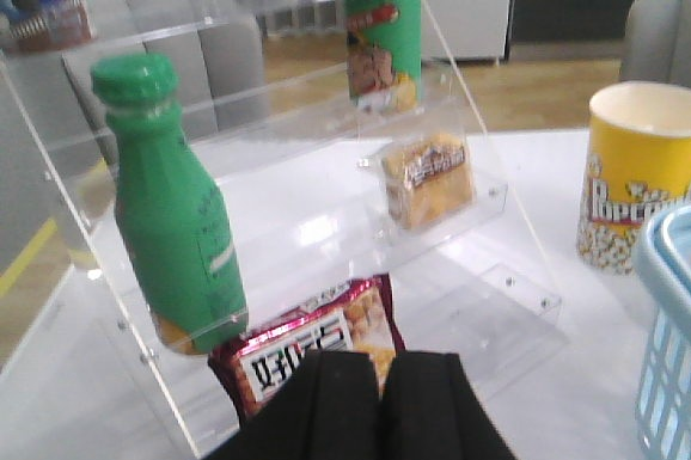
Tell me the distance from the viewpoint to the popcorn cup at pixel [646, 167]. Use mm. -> Roughly 538 mm.
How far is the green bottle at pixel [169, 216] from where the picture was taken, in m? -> The camera is 0.34 m from the green bottle at pixel [169, 216].
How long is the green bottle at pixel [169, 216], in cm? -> Roughly 19 cm.
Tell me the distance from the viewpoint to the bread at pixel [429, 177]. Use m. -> It's 0.49 m away.
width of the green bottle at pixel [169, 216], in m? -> Close to 0.06 m.
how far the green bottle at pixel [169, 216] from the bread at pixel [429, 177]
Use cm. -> Close to 22 cm.
